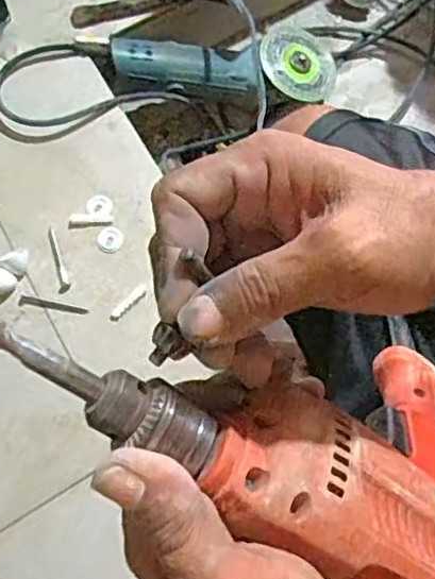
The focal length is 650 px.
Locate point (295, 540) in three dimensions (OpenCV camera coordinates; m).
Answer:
(0.031, 0.097, 0.263)

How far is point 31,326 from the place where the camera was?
2.147 feet

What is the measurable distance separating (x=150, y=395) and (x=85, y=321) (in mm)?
412

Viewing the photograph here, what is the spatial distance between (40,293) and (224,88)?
31.7 centimetres

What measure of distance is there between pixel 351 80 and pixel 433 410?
0.55m

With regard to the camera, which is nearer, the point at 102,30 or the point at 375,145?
the point at 375,145

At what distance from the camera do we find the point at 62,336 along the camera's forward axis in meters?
0.65

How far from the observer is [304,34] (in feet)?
2.57

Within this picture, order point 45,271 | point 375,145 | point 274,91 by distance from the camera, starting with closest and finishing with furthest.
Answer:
point 375,145, point 45,271, point 274,91

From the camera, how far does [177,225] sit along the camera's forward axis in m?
0.25

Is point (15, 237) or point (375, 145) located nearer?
point (375, 145)

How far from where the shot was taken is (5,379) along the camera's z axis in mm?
651

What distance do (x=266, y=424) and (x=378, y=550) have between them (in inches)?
2.80

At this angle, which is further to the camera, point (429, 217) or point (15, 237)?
point (15, 237)

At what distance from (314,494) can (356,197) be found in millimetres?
119

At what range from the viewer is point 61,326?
65.3cm

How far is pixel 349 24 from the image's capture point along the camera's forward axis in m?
0.84

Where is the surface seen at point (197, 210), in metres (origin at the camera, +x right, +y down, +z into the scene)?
(-0.008, -0.031, 0.250)

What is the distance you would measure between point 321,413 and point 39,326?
0.43 m

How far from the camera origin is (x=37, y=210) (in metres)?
0.68

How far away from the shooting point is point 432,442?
371mm

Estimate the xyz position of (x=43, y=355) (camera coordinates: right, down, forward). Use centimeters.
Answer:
(-6.2, 2.3, 24.2)

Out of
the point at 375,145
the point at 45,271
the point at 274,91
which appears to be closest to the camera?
the point at 375,145
